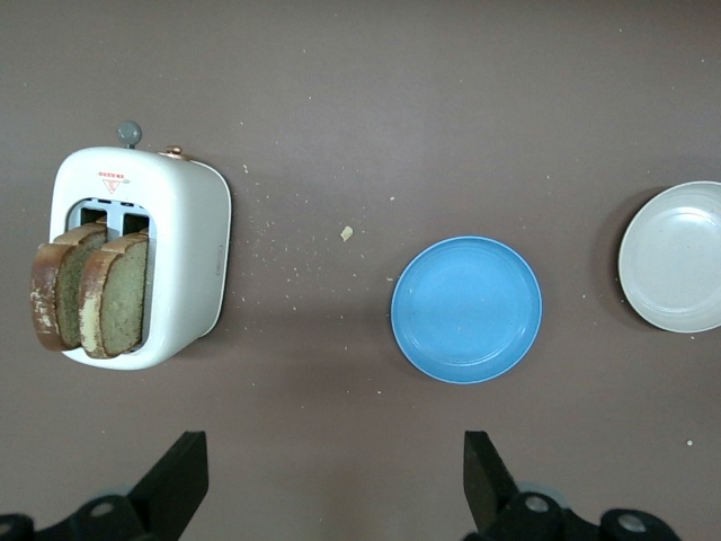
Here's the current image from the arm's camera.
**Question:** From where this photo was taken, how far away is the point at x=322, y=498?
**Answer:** about 63.6 cm

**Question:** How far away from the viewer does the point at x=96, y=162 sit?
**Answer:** about 41.0 cm

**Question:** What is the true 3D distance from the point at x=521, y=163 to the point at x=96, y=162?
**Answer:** about 48.7 cm

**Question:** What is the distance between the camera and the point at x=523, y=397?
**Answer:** about 61.4 cm

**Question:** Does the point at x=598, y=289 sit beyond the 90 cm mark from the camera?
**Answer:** no

